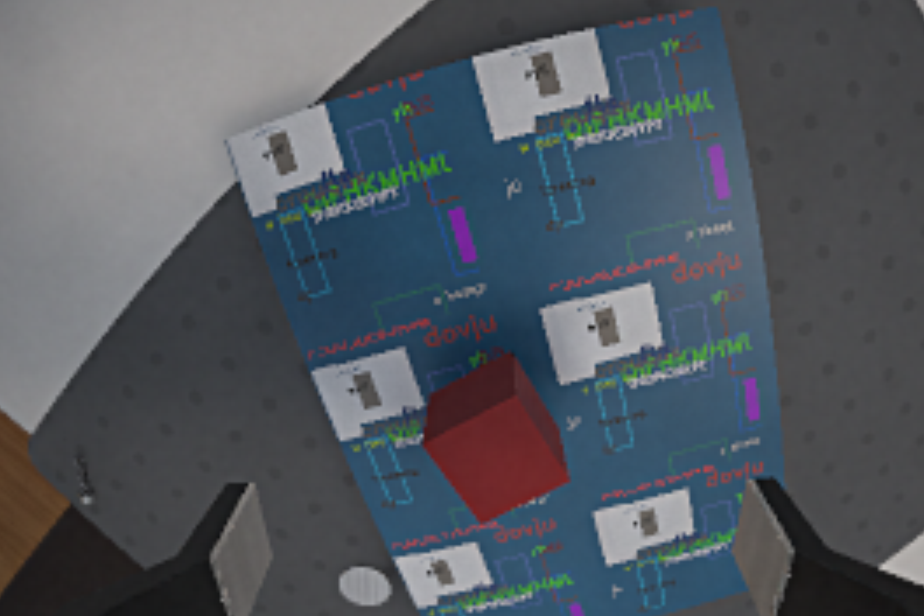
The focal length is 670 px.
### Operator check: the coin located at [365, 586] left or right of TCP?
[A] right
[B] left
[B] left

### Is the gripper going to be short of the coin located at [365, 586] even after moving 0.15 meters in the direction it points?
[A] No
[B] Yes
[A] No

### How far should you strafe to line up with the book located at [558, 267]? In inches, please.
Right: 0.7 inches

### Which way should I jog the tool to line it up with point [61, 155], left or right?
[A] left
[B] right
[A] left

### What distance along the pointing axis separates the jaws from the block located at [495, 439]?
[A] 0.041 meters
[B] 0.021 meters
[A] 0.041 meters

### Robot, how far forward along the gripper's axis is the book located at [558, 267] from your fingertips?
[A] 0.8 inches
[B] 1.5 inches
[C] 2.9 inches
[C] 2.9 inches

